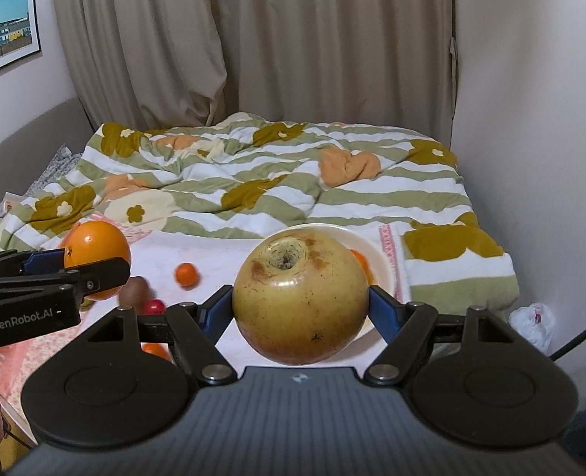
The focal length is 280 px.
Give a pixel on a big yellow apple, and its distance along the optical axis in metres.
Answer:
(301, 298), 0.107 metres

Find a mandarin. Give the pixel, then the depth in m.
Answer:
(187, 273), 0.389 m

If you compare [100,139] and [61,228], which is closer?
[61,228]

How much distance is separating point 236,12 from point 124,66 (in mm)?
722

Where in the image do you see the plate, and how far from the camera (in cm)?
(378, 254), 37.5 cm

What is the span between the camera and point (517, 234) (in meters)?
0.68

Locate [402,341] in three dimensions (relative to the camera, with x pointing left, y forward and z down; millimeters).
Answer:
(-30, 71, 29)

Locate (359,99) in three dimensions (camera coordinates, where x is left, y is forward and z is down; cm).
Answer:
(-33.5, 129.6, -70.2)

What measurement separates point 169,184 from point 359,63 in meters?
1.02

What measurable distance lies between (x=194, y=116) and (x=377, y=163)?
1031 millimetres

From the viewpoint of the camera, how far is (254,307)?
0.11 m

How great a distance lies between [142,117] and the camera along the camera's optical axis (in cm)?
139.4

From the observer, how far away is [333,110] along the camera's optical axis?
53.14 inches

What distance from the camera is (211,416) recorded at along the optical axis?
0.147 feet

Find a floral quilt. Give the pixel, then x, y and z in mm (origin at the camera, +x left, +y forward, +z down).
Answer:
(256, 177), at (125, 960, -207)

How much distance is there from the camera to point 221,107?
4.463 feet

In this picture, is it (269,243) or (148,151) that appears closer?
(269,243)

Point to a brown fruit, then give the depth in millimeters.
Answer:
[133, 290], 357 millimeters

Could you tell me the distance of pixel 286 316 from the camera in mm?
107

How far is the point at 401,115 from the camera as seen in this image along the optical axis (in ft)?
4.38

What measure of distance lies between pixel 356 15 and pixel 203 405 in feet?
4.68

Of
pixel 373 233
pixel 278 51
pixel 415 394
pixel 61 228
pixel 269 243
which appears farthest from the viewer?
pixel 278 51
